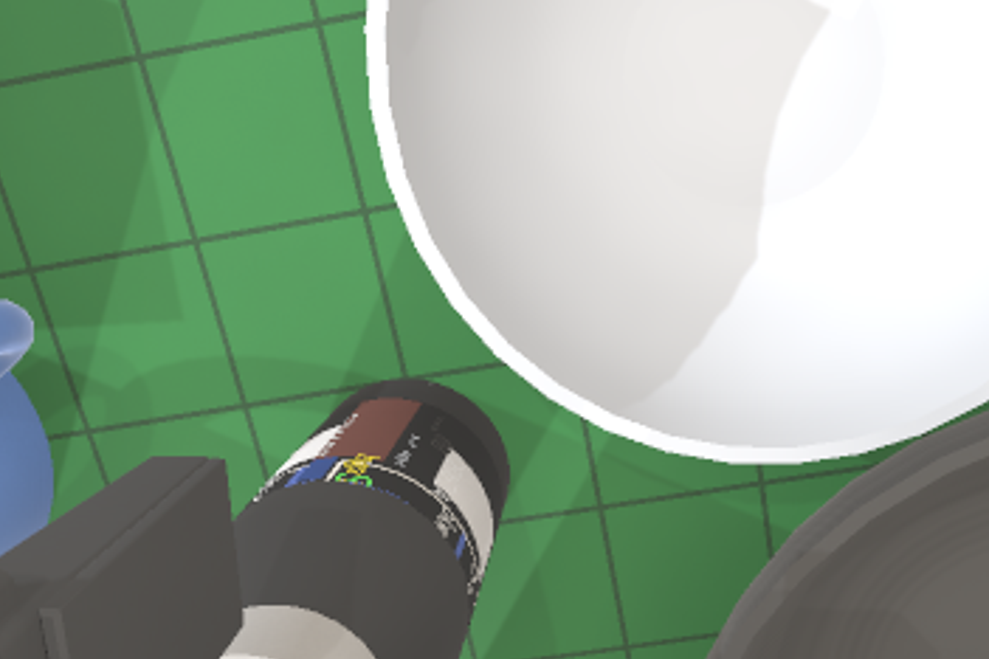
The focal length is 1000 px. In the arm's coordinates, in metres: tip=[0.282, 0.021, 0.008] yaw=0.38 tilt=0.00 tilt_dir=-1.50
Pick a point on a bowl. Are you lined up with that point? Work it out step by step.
Bowl: at (790, 74)
Going straight down, the gripper lands at: (673, 366)
Error right in the picture ≈ 0.021 m
Error up in the picture ≈ 0.053 m
Picture right, in the arm's axes = (cos(yaw), sin(yaw)) = (cos(0.38), sin(0.38)) = (0.929, 0.371)
Picture up, in the arm's axes = (-sin(yaw), cos(yaw)) = (-0.371, 0.929)
Move = error right × picture right + error up × picture up = 0.021 × (0.929, 0.371) + 0.053 × (-0.371, 0.929) = (0.000, 0.057) m
New position = tip + move = (0.282, 0.021) + (0.000, 0.057) = (0.282, 0.078) m
Length of the move = √(0.000² + 0.057²) = 0.057 m
Lined up (within 0.02 m)? 0.057 ≥ 0.02, so no
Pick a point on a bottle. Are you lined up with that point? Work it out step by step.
Bottle: at (339, 615)
Going straight down, the gripper lands at: (673, 366)
Error right in the picture ≈ -0.049 m
Error up in the picture ≈ -0.021 m
Picture right, in the arm's axes = (cos(yaw), sin(yaw)) = (cos(0.38), sin(0.38)) = (0.929, 0.371)
Picture up, in the arm's axes = (-sin(yaw), cos(yaw)) = (-0.371, 0.929)
Move = error right × picture right + error up × picture up = -0.049 × (0.929, 0.371) + (-0.021) × (-0.371, 0.929) = (-0.038, -0.038) m
New position = tip + move = (0.282, 0.021) + (-0.038, -0.038) = (0.244, -0.017) m
Length of the move = √((-0.038)² + (-0.038)²) = 0.054 m
Lined up (within 0.02 m)? 0.054 ≥ 0.02, so no
